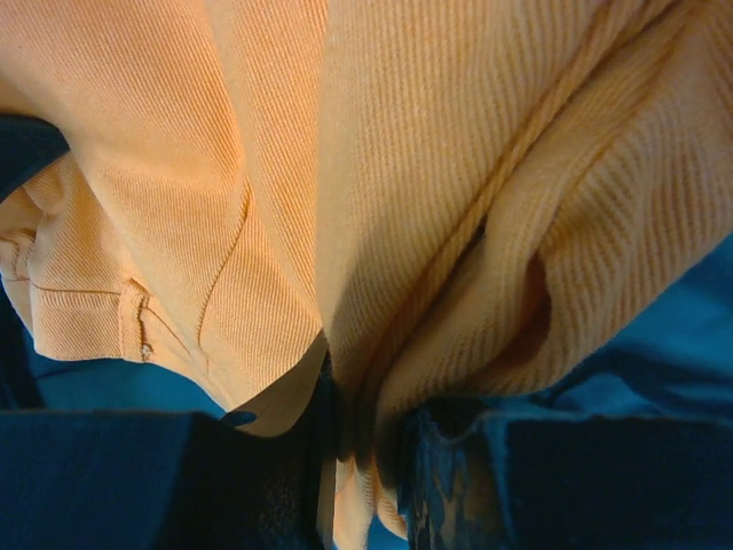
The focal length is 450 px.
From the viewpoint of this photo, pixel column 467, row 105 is 7 centimeters away.
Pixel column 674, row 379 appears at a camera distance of 17 centimeters.
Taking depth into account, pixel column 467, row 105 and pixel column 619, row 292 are 4 centimeters apart.
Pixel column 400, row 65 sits 7 centimeters from the camera.
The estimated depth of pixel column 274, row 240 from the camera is 14 centimeters.
